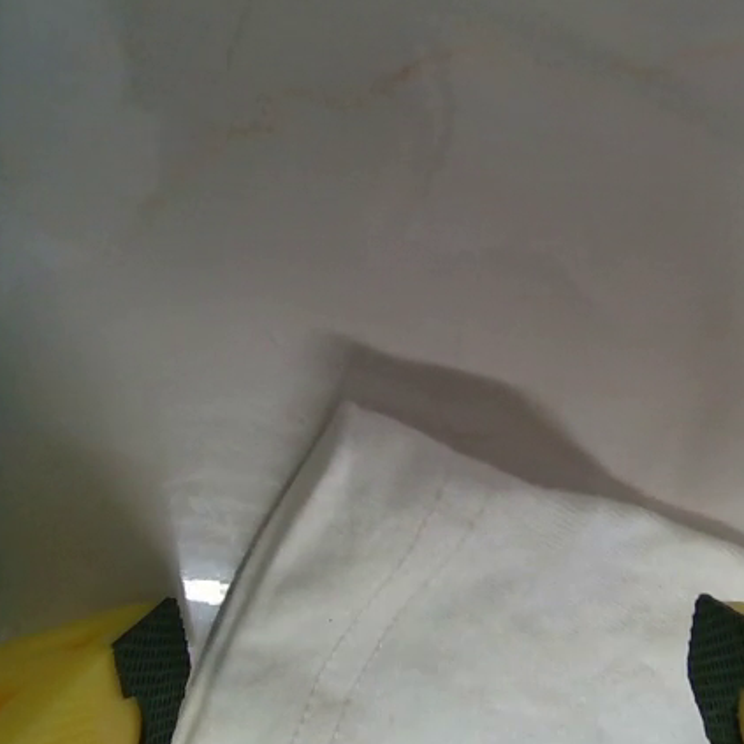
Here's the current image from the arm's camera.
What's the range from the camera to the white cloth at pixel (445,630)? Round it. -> Approx. 11 centimeters.
